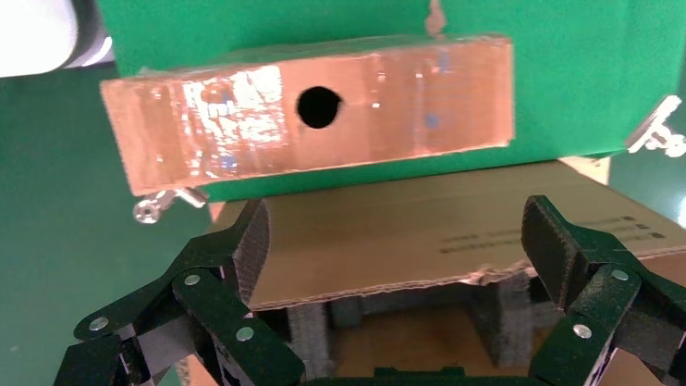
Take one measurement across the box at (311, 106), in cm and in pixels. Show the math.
Real span ≈ 17.0 cm
Opposite edges: (114, 133), (511, 80)
Span in the image = √((511 − 114)² + (133 − 80)²) = 401 px
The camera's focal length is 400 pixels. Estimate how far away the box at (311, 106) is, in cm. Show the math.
Distance from the camera = focal length × real span / span in the image = 400 × 17.0 / 401 = 17.0 cm
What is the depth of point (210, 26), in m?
0.364
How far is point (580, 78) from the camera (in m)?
0.397
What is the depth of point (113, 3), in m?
0.350
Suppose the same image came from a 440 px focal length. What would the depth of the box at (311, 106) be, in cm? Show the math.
Distance from the camera = focal length × real span / span in the image = 440 × 17.0 / 401 = 18.7 cm
